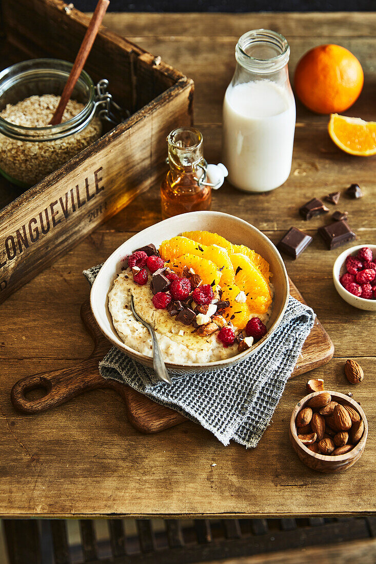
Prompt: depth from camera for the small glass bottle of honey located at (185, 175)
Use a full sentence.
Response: The distance between the camera and the small glass bottle of honey located at (185, 175) comes out to 92.0 centimetres.

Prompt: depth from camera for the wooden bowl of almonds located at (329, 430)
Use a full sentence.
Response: The distance between the camera and the wooden bowl of almonds located at (329, 430) comes out to 78.6 centimetres.

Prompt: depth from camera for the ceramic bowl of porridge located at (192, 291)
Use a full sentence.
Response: The distance between the camera and the ceramic bowl of porridge located at (192, 291) comes out to 81.9 centimetres.

